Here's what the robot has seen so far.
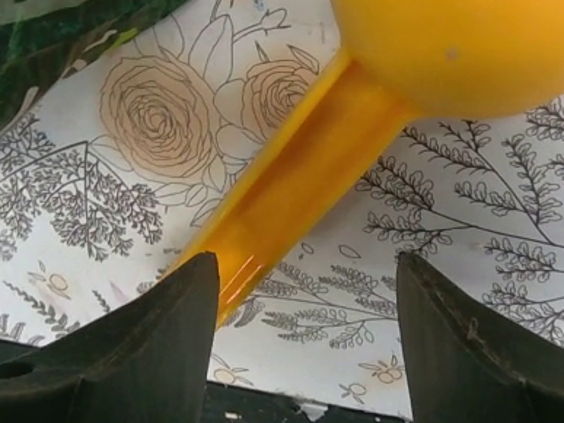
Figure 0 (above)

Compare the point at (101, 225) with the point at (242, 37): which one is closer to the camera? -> In the comparison between the point at (101, 225) and the point at (242, 37), the closer to the camera is the point at (242, 37).
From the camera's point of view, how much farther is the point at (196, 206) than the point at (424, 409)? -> The point at (196, 206) sits deeper in the scene than the point at (424, 409), by 7.4 cm.
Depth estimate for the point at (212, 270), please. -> The range from the camera to the point at (212, 270) is 13.9 cm.
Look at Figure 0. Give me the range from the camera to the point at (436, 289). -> The point at (436, 289) sits 11.4 cm from the camera.
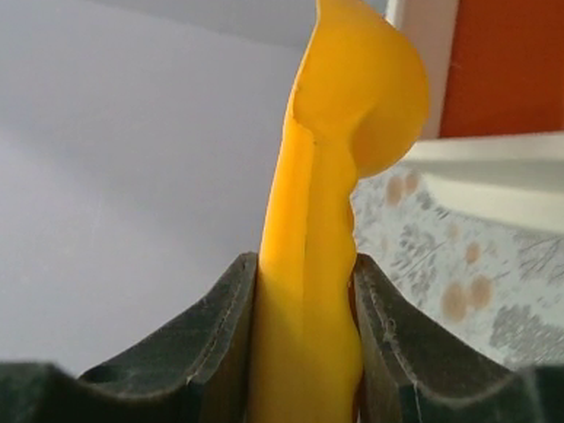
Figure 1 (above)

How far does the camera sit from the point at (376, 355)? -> In camera coordinates, the point at (376, 355) has a depth of 8.6 cm.
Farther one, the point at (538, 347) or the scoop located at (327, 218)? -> Of the point at (538, 347) and the scoop located at (327, 218), the one with the larger depth is the point at (538, 347).
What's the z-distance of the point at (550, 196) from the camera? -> In this image, the depth of the point at (550, 196) is roughly 29.8 cm.
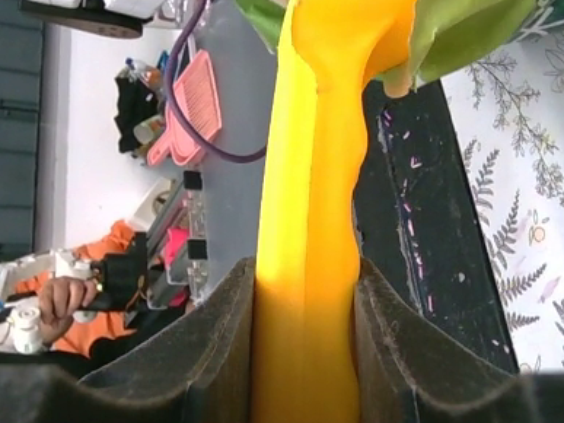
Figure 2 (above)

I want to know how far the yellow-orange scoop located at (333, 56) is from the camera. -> The distance from the camera to the yellow-orange scoop located at (333, 56) is 13.8 cm.
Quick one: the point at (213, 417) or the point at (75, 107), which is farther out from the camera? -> Of the point at (75, 107) and the point at (213, 417), the one farther from the camera is the point at (75, 107).
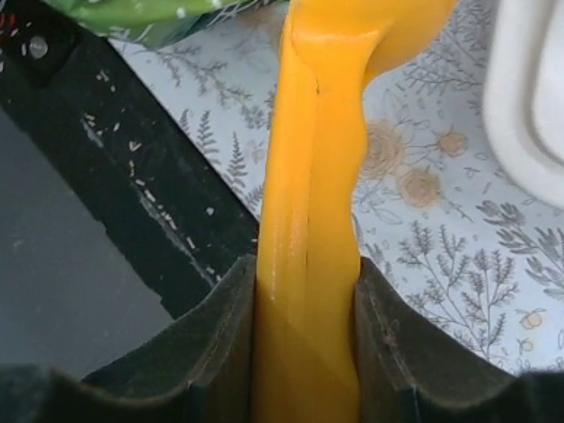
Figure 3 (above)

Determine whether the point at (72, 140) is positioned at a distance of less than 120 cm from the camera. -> yes
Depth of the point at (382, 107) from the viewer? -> The z-distance from the camera to the point at (382, 107) is 40.4 cm.
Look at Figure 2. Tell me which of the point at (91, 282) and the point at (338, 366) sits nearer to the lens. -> Of the point at (91, 282) and the point at (338, 366), the lower depth value goes to the point at (338, 366).
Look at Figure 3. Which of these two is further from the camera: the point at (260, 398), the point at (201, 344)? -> Of the point at (260, 398) and the point at (201, 344), the camera is farther from the point at (260, 398).
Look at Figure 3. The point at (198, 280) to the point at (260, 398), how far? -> The distance from the point at (198, 280) to the point at (260, 398) is 38.2 cm.
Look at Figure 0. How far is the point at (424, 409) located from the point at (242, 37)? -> From the point at (424, 409) to the point at (242, 37) it is 10.0 cm.
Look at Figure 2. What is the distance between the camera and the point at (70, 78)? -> The estimated depth of the point at (70, 78) from the camera is 252.0 cm.
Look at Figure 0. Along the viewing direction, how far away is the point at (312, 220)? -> From the look of it, the point at (312, 220) is 14.9 cm from the camera.
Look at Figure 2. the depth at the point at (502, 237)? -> Relative to the camera, the point at (502, 237) sits at a depth of 31.7 cm.
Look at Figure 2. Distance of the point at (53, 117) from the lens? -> Seen from the camera, the point at (53, 117) lies at a depth of 242.0 cm.
